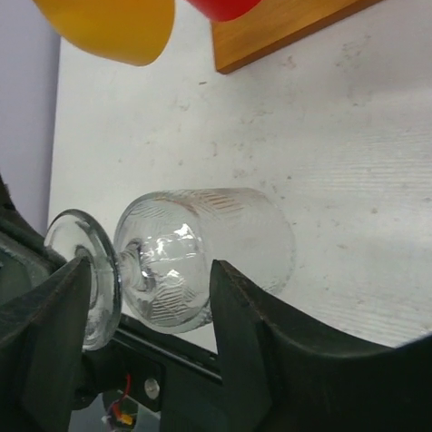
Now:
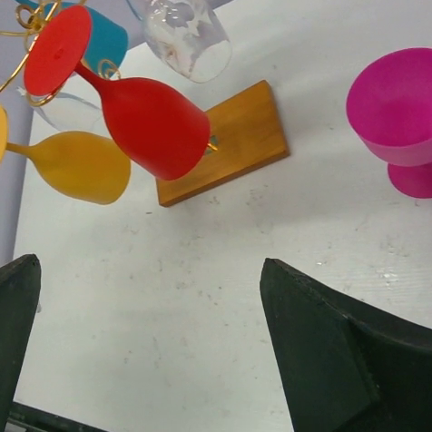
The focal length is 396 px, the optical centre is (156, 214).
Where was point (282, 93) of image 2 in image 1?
out of view
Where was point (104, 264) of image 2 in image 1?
[149, 147]
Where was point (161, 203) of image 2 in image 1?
[218, 69]
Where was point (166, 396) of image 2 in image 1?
hidden
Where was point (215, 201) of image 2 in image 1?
[291, 62]
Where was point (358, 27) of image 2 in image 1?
out of view
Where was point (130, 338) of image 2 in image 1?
hidden
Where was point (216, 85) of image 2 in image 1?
out of view
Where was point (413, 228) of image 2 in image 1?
out of view
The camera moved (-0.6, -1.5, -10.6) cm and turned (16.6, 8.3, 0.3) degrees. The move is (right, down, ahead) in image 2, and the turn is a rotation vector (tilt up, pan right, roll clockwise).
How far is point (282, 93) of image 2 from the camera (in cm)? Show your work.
Match in image 1: out of view, so can't triangulate
Depth ≈ 55.7 cm
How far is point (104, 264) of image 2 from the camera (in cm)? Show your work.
Match in image 1: (149, 147)
Lens distortion: small
With the camera's turn undone = (149, 147) rotated by (-16.6, -8.3, -0.3) degrees = (91, 263)
Parallax in x = 91 − 104 = -13 px
Pixels from centre = 91 − 156 = -65 px
Depth = (focal length × move right − pixels from centre × move ahead) / parallax = (396 × (-0.6) − (-65) × (-10.6)) / (-13) = (-237.6 − 689) / (-13) = -926.6 / (-13) = 71.3 cm
